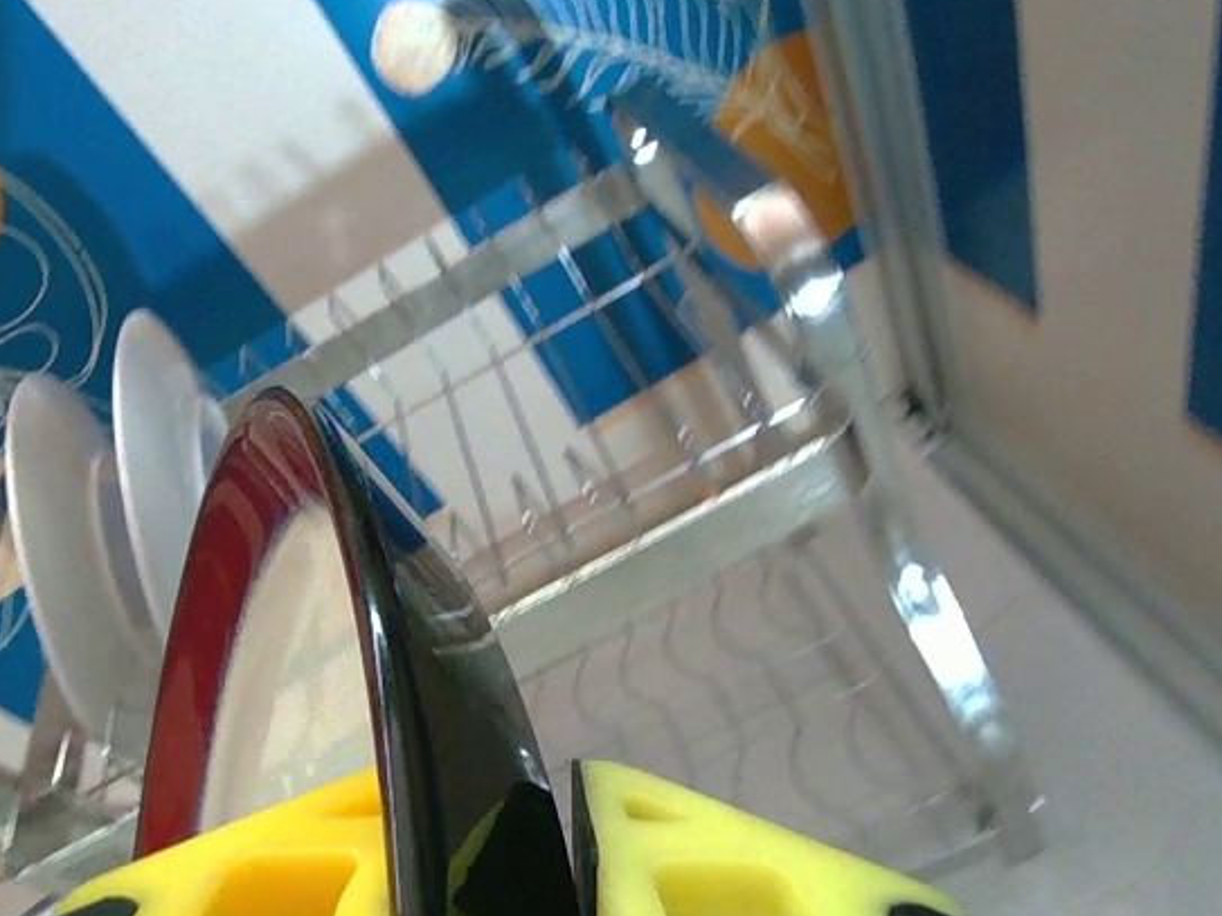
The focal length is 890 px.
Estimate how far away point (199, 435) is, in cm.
36.4
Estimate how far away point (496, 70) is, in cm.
52.0
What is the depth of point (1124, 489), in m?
0.57
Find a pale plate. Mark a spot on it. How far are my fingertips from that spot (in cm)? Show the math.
Where the fingertips would meet: pixel (512, 804), depth ≈ 9.4 cm
Pale plate: pixel (66, 509), depth ≈ 34.4 cm
Ahead = object depth − fingertip depth = 34.4 − 9.4 = 25.0 cm
Right of the fingertips ≈ -17.1 cm
Down from the fingertips ≈ -2.5 cm
Distance = √(ahead² + right² + down²) = √(25.0² + (-17.1)² + (-2.5)²) = 30.4 cm
